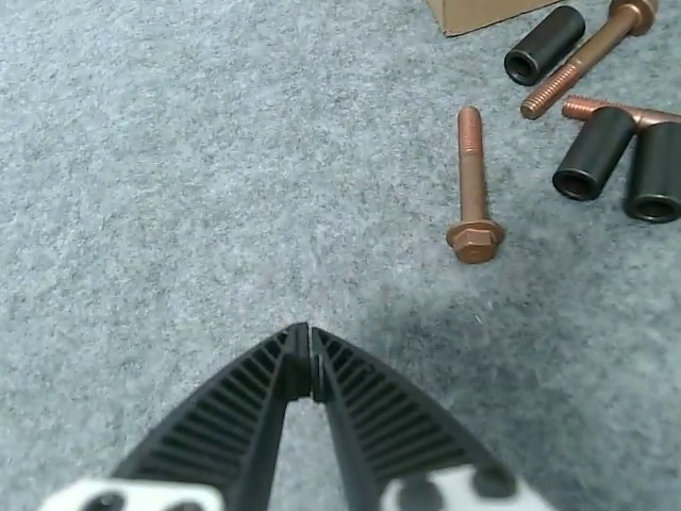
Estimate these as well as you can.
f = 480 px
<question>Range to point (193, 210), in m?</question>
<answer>0.23 m</answer>
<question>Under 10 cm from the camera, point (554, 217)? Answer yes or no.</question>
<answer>no</answer>
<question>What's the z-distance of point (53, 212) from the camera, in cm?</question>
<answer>25 cm</answer>
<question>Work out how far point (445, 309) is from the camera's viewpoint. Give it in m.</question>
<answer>0.18 m</answer>
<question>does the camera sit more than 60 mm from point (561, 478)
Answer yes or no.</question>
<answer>yes</answer>
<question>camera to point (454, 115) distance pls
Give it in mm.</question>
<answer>222 mm</answer>
